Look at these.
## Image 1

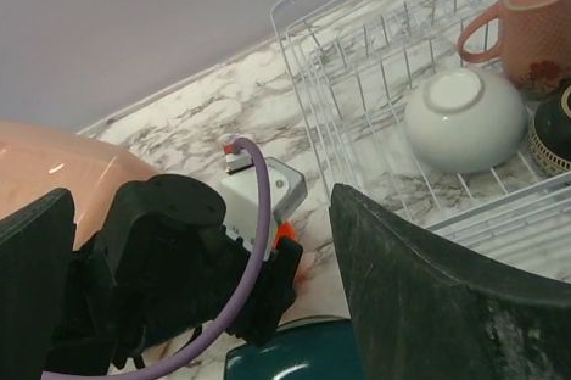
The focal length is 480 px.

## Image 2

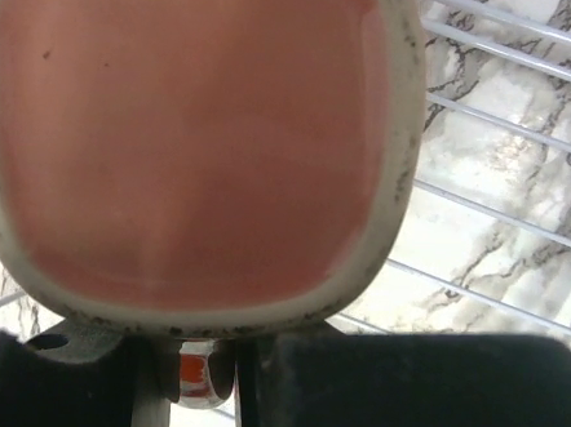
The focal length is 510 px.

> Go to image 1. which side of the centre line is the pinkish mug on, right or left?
right
